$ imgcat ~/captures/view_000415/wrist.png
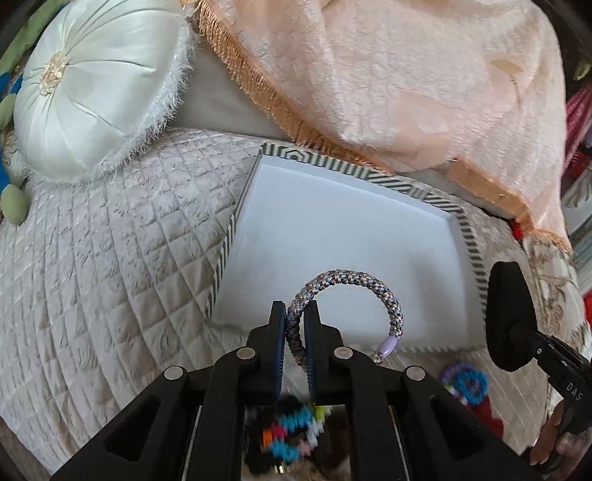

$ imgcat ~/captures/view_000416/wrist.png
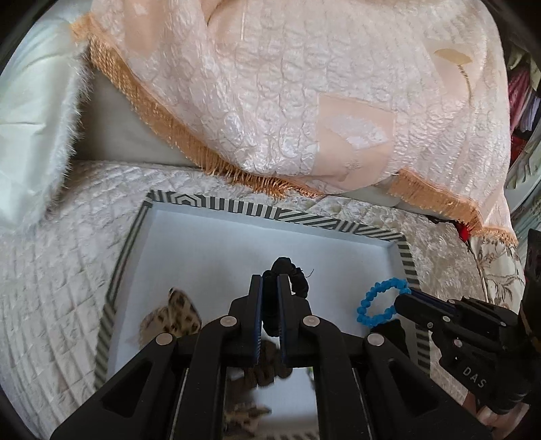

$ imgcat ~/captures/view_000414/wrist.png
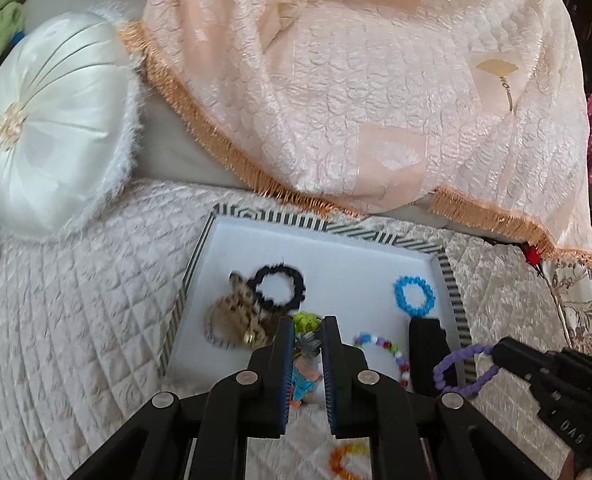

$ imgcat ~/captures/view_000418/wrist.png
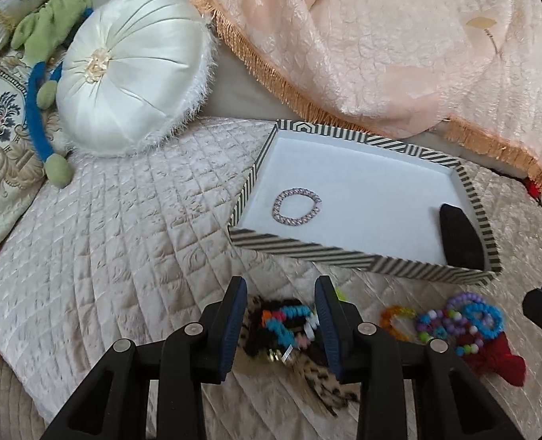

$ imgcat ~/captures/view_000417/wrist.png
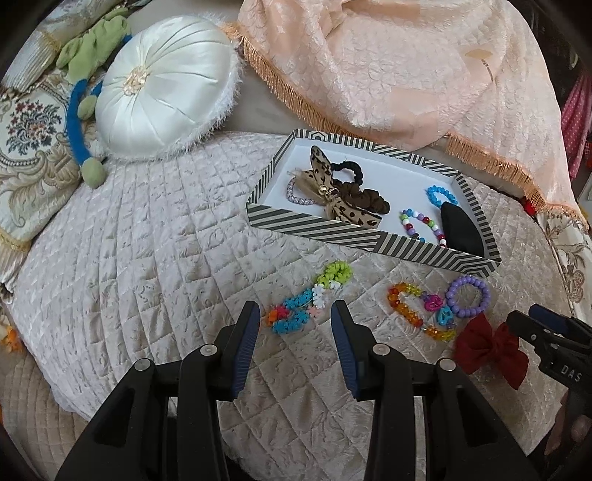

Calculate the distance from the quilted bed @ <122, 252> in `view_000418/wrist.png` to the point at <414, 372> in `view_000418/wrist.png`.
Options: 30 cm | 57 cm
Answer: 30 cm
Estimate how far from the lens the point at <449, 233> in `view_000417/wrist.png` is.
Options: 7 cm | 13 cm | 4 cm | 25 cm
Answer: 25 cm
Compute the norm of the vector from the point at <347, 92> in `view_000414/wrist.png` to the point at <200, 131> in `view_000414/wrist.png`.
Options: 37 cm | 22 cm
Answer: 22 cm
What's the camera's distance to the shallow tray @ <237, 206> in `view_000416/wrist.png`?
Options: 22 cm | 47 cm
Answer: 22 cm
